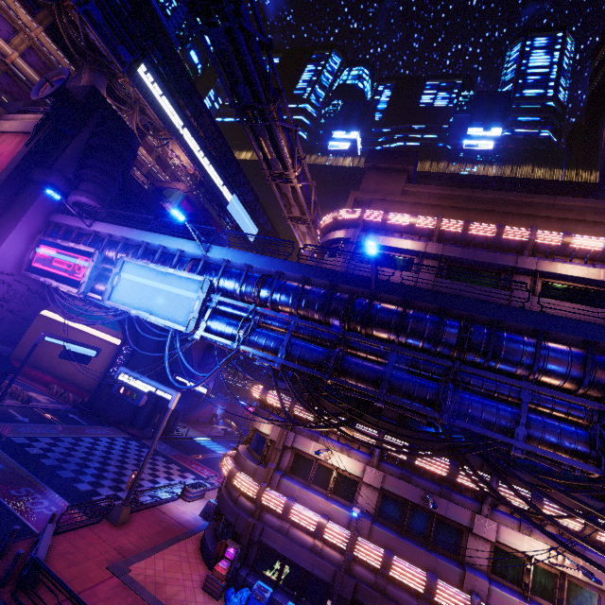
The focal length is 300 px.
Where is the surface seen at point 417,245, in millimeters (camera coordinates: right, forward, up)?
(7487, 19719, 3728)

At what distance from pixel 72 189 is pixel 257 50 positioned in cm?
1776

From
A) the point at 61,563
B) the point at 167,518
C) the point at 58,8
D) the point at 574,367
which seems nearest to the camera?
the point at 574,367

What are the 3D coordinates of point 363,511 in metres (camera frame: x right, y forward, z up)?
(3.06, 15.17, -10.50)

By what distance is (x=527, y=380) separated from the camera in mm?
11617

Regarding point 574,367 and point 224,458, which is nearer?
point 574,367

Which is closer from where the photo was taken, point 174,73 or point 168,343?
point 168,343

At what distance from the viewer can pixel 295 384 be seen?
1812 centimetres

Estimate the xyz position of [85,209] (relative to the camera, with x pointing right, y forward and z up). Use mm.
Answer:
(-16428, 22906, 7051)

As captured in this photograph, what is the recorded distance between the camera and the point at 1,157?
83.4 ft

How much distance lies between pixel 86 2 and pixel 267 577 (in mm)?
59798

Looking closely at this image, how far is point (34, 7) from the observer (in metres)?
35.3

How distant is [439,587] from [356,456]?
229 inches

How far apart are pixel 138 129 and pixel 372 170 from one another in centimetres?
5076

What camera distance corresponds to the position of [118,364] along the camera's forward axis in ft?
121

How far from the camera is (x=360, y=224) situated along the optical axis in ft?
70.3

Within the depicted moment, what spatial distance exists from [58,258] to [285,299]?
677 inches

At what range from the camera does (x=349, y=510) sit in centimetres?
1512

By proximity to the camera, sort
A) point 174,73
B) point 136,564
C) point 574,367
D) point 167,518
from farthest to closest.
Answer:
point 174,73, point 167,518, point 136,564, point 574,367

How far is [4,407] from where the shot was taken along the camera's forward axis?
86.9ft

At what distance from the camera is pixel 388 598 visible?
13.4 meters

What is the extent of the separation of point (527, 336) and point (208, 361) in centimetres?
3236
